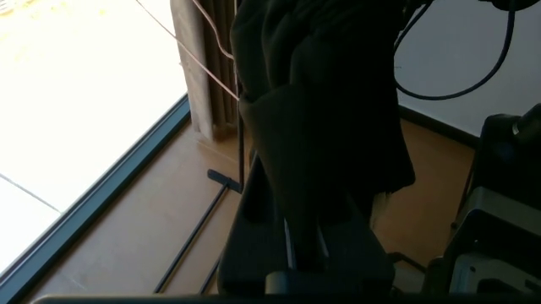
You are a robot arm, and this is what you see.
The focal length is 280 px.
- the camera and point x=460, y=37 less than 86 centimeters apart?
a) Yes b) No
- b
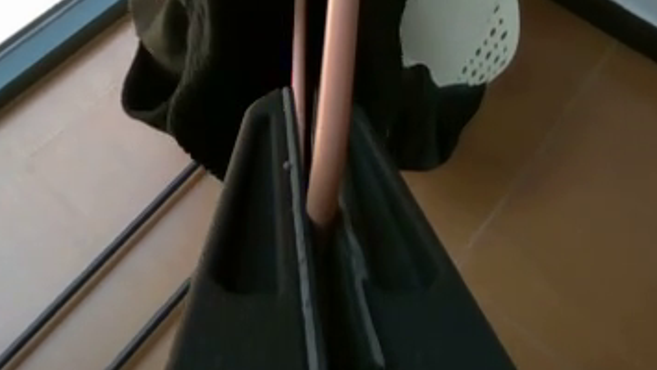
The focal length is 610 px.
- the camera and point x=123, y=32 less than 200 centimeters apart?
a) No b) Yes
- b
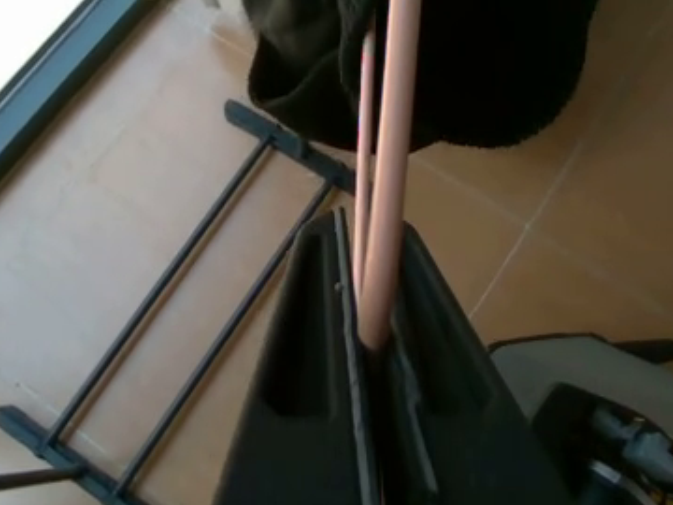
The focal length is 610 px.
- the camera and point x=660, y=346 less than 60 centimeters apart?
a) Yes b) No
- b
